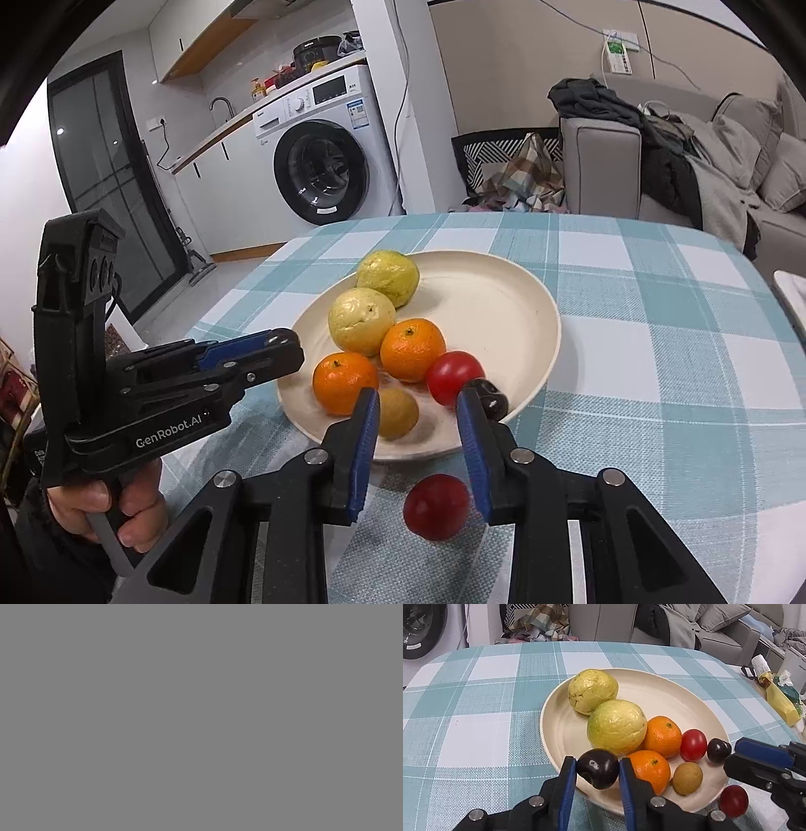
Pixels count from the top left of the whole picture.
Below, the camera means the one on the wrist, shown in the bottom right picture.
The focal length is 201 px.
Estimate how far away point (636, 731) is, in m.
0.155
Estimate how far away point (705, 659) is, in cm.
43.6
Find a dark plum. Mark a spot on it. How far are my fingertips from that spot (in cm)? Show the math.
Where the fingertips would meet: pixel (597, 763), depth ~ 13.1 cm
Dark plum: pixel (597, 768), depth ~ 11.1 cm
Forward = object depth - fingertip depth = 11.1 - 13.1 = -2.0 cm
Right of the fingertips ~ 0.0 cm
Down from the fingertips ~ -0.2 cm
Distance = sqrt(forward**2 + right**2 + down**2) = sqrt((-2.0)**2 + 0.0**2 + (-0.2)**2) = 2.0 cm
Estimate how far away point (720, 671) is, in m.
0.399
